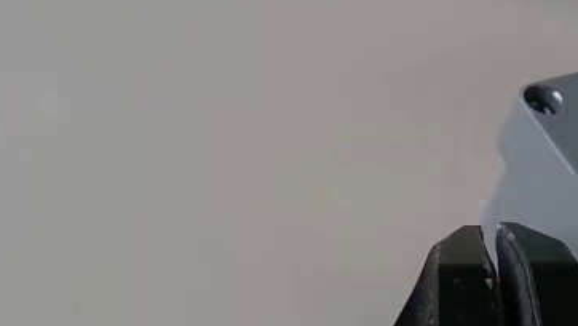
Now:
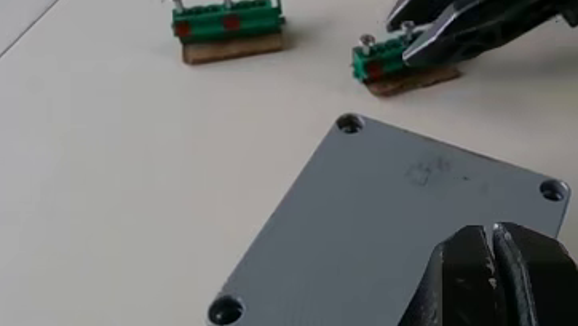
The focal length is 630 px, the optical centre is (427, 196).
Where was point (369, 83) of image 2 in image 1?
out of view
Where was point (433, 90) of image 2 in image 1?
out of view
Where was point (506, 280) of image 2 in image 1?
on the gripper
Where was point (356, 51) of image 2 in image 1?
out of view
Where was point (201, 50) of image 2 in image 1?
out of view
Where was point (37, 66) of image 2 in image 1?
out of view
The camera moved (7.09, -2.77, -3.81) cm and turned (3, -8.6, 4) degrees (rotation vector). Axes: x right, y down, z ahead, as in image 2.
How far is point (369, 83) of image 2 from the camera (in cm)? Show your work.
Same point in image 1: out of view, so can't triangulate
Depth ≈ 27.2 cm
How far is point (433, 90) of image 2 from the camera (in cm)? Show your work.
Same point in image 1: out of view, so can't triangulate
Depth ≈ 27.5 cm
